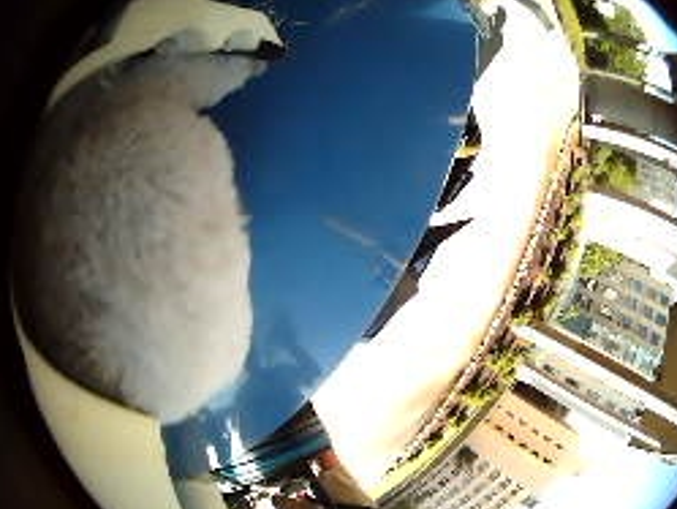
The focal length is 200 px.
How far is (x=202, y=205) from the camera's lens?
0.306 ft

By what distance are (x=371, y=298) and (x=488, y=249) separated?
237.4 cm

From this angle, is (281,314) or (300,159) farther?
(281,314)

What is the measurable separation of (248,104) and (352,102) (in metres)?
0.059

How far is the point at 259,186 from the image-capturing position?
104 mm

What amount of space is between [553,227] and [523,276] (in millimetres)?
1379

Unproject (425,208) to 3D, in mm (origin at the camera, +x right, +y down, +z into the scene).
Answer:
(75, -41, 164)

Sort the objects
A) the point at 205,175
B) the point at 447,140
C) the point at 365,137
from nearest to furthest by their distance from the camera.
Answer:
1. the point at 205,175
2. the point at 365,137
3. the point at 447,140

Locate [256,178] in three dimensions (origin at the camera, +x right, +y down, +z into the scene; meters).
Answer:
(-0.043, -0.039, 0.101)

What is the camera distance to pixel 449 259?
61.16 inches

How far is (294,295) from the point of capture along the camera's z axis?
0.135 metres

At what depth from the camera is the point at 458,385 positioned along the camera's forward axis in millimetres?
3250

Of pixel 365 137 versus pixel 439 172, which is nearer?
pixel 365 137

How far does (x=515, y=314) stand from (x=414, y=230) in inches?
201.26

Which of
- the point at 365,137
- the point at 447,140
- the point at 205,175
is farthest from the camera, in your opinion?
the point at 447,140

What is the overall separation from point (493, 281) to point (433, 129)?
3.020m

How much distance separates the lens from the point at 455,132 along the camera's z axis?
0.490ft

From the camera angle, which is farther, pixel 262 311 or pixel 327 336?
pixel 327 336

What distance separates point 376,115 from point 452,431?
244.21 inches

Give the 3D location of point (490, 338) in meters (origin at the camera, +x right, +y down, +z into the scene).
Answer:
(2.876, 1.673, 3.070)

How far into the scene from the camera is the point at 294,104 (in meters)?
0.095

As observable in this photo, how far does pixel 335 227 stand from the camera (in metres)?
0.132

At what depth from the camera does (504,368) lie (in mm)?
3215
